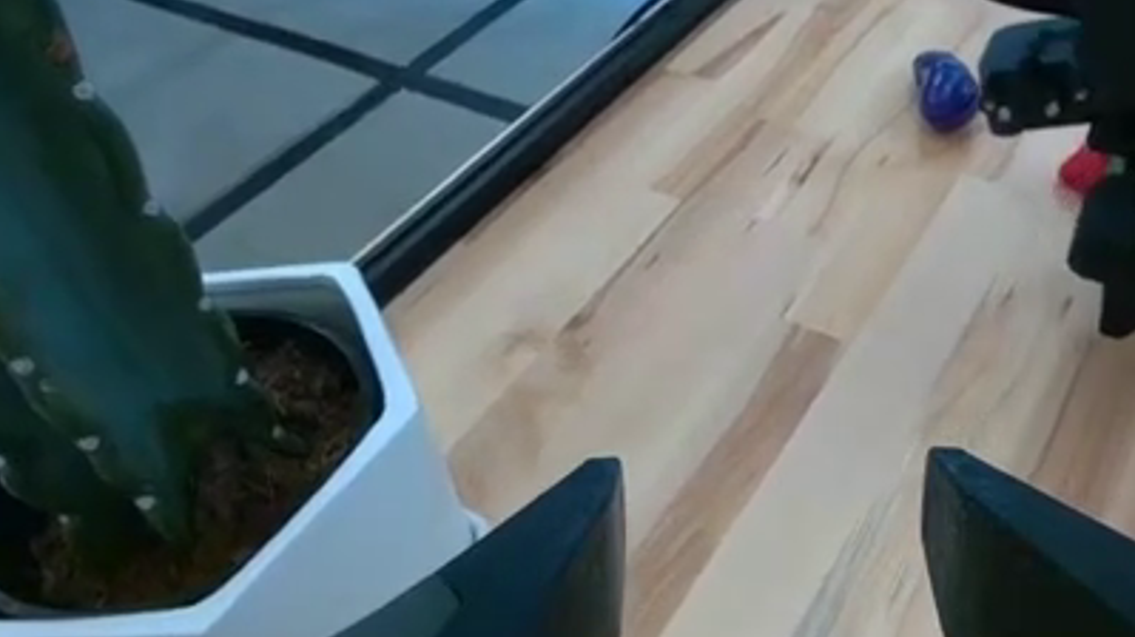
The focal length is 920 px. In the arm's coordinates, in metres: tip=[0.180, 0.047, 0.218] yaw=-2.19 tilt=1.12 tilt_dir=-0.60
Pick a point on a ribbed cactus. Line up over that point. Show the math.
Ribbed cactus: pixel (1, 254)
Where the gripper would land: below the image
Offset right in the image ~ -0.148 m
Offset up in the image ~ 0.075 m
Image right, in the arm's axes = (cos(yaw), sin(yaw)) = (cos(-2.19), sin(-2.19)) = (-0.580, -0.814)
Image up, in the arm's axes = (-sin(yaw), cos(yaw)) = (0.814, -0.580)
Move = offset right * image right + offset up * image up = -0.148 * (-0.580, -0.814) + 0.075 * (0.814, -0.580) = (0.147, 0.077) m
New position = tip + move = (0.180, 0.047) + (0.147, 0.077) = (0.327, 0.124) m
Length of the move = sqrt(0.147**2 + 0.077**2) = 0.166 m
Lined up to begin with (within 0.02 m)? 0.166 >= 0.02, so no
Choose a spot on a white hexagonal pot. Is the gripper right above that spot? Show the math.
White hexagonal pot: pixel (379, 524)
Where the gripper would land: below the image
Offset right in the image ~ -0.102 m
Offset up in the image ~ 0.080 m
Image right, in the arm's axes = (cos(yaw), sin(yaw)) = (cos(-2.19), sin(-2.19)) = (-0.580, -0.814)
Image up, in the arm's axes = (-sin(yaw), cos(yaw)) = (0.814, -0.580)
Move = offset right * image right + offset up * image up = -0.102 * (-0.580, -0.814) + 0.080 * (0.814, -0.580) = (0.124, 0.037) m
New position = tip + move = (0.180, 0.047) + (0.124, 0.037) = (0.304, 0.084) m
Length of the move = sqrt(0.124**2 + 0.037**2) = 0.129 m
Lined up (within 0.02 m)? 0.129 >= 0.02, so no
